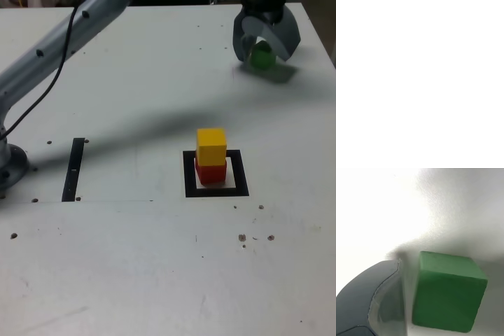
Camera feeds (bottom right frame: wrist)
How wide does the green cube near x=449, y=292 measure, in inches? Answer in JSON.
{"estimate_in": 1.6}

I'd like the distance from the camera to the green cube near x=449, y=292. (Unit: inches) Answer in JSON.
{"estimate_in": 4.8}

